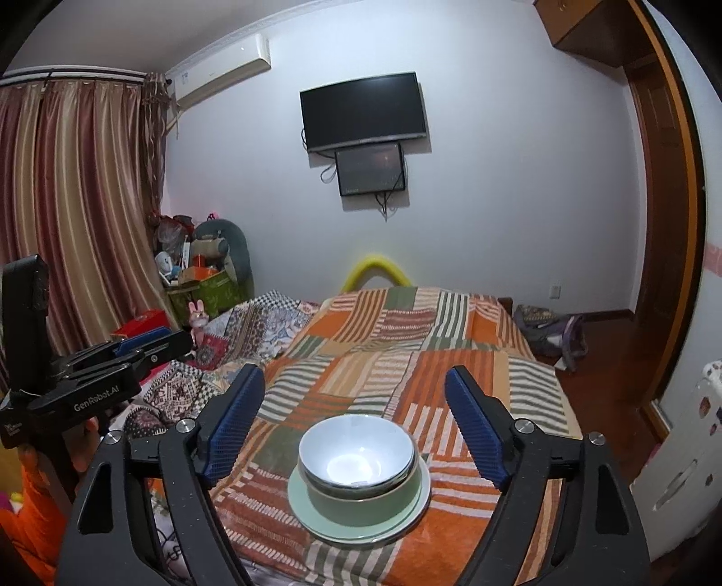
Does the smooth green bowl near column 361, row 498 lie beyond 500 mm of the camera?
No

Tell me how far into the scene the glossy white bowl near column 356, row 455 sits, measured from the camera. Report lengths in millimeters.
340 mm

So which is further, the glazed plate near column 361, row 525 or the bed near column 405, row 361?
The bed

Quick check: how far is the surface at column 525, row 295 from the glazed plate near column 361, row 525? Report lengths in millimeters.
1833 mm

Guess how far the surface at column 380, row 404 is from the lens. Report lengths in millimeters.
490 mm

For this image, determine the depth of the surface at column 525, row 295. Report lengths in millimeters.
1639 mm

